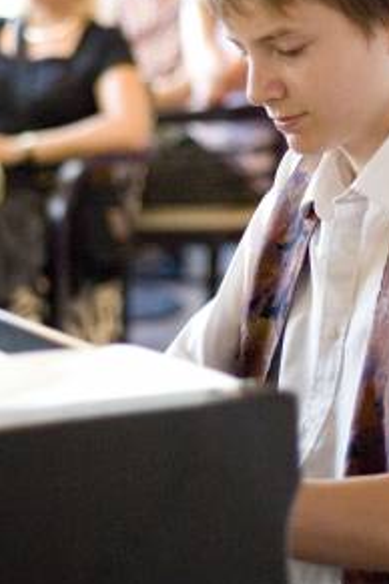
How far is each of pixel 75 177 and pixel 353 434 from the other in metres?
3.32

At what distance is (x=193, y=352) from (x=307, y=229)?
17 centimetres

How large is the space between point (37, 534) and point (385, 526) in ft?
1.66

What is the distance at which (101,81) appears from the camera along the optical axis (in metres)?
5.46

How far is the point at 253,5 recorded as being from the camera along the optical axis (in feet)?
6.19

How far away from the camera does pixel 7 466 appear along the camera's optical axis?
1298mm

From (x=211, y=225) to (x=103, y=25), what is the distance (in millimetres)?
568

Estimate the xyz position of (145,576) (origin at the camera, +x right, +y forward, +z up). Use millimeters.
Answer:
(-28, 1342, -163)

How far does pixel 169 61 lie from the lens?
22.2 ft

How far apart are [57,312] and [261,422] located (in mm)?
3944

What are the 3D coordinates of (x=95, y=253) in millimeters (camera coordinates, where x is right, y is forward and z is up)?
(-223, 5255, 86)

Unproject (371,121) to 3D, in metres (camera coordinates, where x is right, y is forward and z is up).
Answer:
(0.15, 1.95, 0.14)

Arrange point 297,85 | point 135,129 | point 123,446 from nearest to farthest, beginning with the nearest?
point 123,446, point 297,85, point 135,129

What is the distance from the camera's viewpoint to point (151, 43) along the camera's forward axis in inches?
267

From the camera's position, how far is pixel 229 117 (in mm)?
5850

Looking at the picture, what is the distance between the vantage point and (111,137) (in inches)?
210

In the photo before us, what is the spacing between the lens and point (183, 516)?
134 centimetres

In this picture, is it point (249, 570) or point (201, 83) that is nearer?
point (249, 570)

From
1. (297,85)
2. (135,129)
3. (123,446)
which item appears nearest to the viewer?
(123,446)

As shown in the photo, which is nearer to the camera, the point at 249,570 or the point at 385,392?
the point at 249,570

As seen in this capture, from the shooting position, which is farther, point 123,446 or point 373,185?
point 373,185

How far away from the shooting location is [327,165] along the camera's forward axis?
2.03 metres

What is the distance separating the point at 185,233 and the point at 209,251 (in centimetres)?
37
